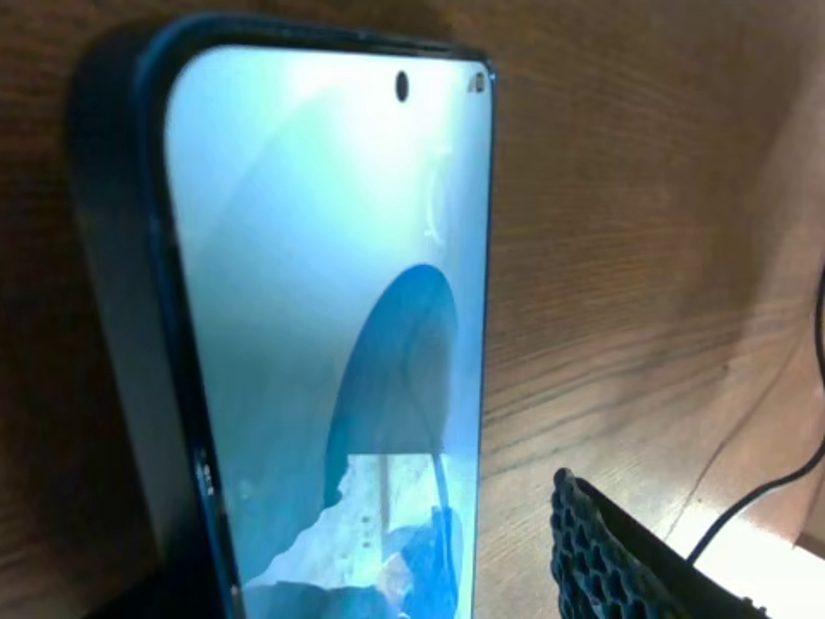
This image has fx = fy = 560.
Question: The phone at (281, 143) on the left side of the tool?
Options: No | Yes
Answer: Yes

